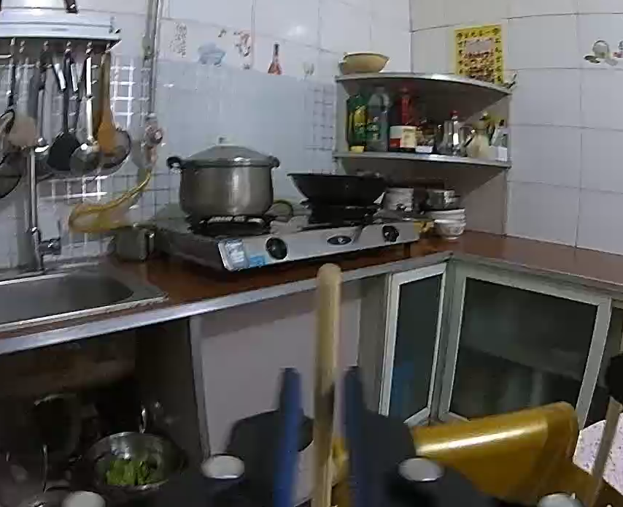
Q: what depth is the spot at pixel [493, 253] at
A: 4.6 ft
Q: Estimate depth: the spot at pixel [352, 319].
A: 4.1 ft
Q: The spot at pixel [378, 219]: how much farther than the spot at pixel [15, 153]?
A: 1.4 ft
